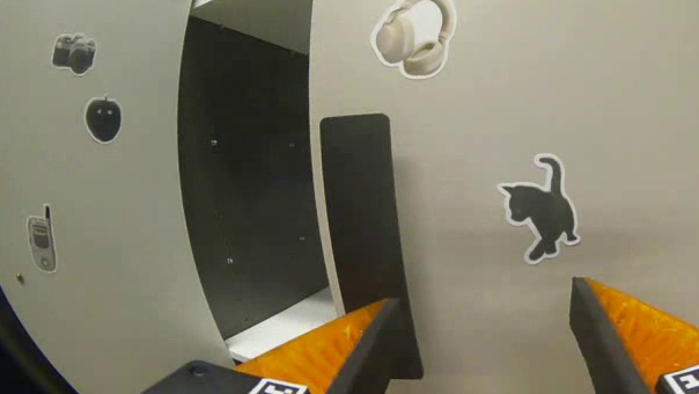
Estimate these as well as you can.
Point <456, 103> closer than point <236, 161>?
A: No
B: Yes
B
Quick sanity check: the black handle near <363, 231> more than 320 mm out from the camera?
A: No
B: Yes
A
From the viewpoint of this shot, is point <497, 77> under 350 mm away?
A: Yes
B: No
A
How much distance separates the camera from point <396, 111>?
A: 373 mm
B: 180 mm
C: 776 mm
B
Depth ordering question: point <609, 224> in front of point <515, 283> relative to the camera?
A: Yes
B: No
A
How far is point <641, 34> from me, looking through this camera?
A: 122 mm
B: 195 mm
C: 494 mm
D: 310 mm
A
